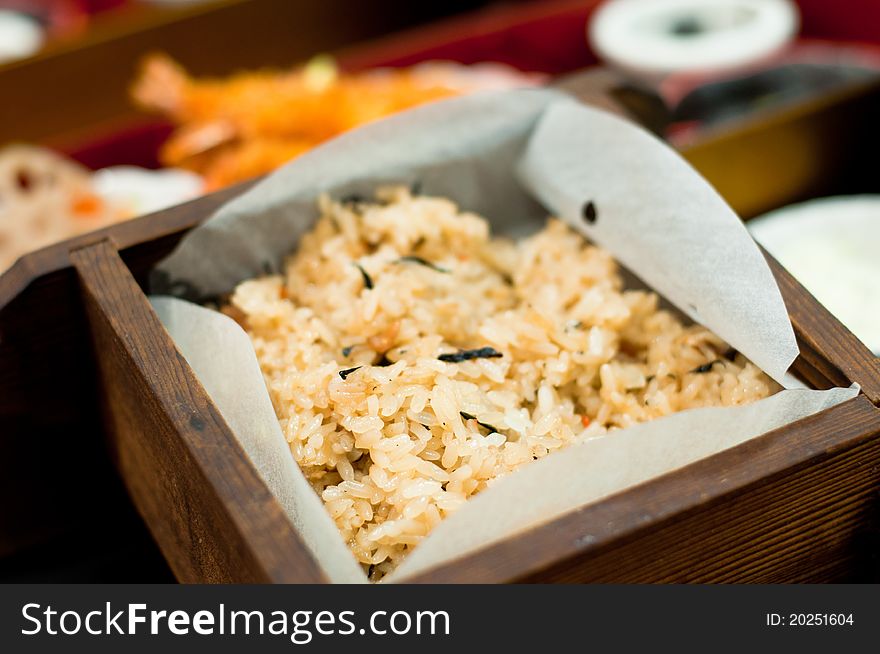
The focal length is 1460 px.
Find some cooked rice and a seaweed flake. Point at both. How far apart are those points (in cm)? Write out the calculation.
Cooked rice: at (456, 408), depth ~ 22.2 cm
Seaweed flake: at (471, 355), depth ~ 23.6 cm
Offset across the image ~ 0.8 cm
Depth offset = 23.6 - 22.2 = 1.4 cm
Distance = sqrt(offset across the image**2 + depth offset**2) = sqrt(0.8**2 + 1.4**2) = 1.6 cm
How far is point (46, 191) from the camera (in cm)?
35.2
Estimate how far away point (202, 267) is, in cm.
25.7
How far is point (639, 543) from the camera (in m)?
0.20
